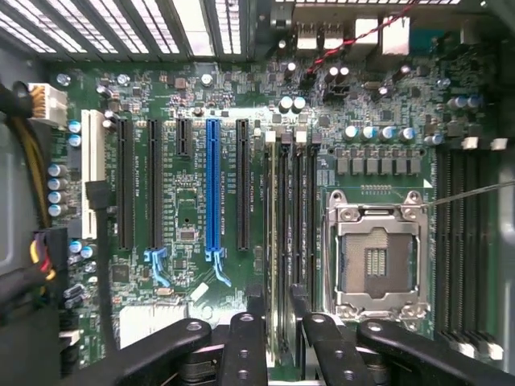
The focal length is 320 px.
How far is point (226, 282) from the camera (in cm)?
20.7
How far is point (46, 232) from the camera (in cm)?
19.9
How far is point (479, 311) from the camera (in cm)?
22.7
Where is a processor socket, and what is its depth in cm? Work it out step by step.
Position in the image: (377, 257)
Opposite edges: (324, 259), (427, 259)
Size in pixels = 427 - 324 = 103 px
True size ~ 7.5 cm
Depth = focal length * true size / size in pixels = 320 * 7.5 / 103 = 23.3 cm
